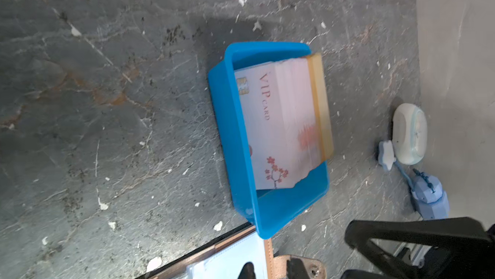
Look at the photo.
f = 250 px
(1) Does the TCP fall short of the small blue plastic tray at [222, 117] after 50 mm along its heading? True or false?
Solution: true
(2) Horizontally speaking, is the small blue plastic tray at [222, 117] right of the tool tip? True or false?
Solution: false
